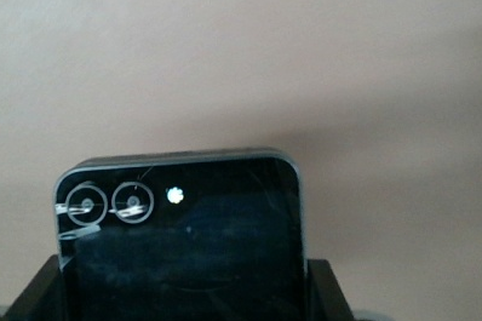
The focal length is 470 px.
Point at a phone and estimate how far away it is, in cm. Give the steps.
Location: (182, 250)
Edges: (65, 281), (305, 270)
Size in pixels = √((305 - 65)² + (281 - 270)²) = 240 px
True size ≈ 7.2 cm
Distance = focal length × true size / size in pixels = 470 × 7.2 / 240 = 14.1 cm
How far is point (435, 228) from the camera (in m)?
0.314
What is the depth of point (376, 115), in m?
0.305
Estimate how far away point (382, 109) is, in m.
0.304
